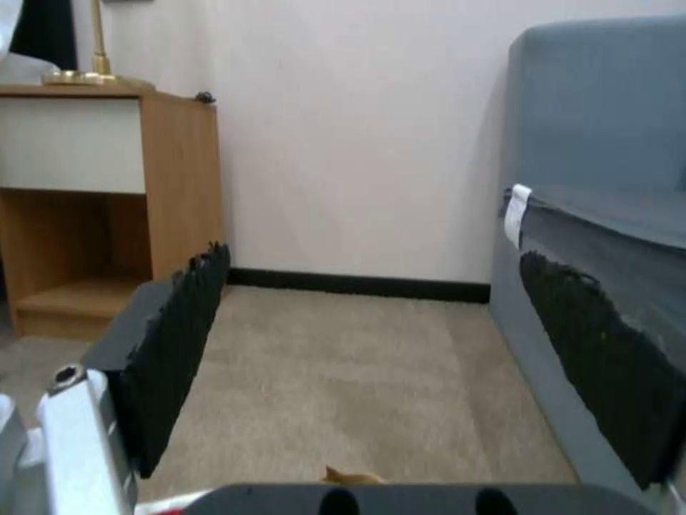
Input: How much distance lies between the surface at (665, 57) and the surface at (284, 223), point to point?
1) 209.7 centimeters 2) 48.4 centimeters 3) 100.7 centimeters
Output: 3
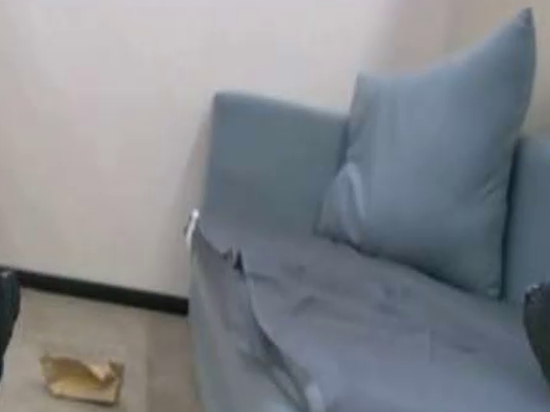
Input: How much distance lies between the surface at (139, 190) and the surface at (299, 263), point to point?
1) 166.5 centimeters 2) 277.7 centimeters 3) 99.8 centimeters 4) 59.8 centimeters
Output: 3
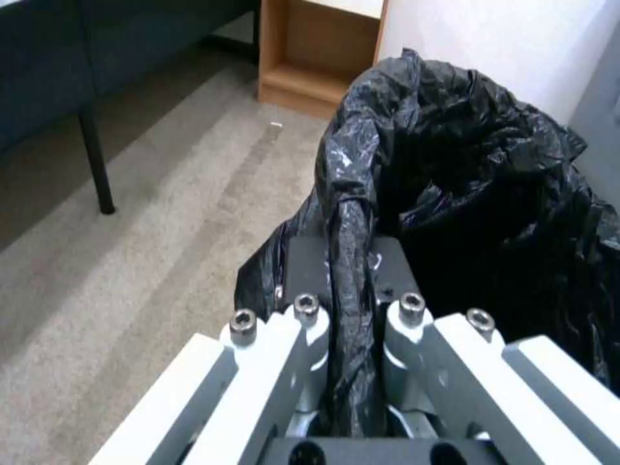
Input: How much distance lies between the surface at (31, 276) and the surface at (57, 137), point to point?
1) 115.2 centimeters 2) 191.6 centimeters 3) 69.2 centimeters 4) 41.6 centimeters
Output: 4
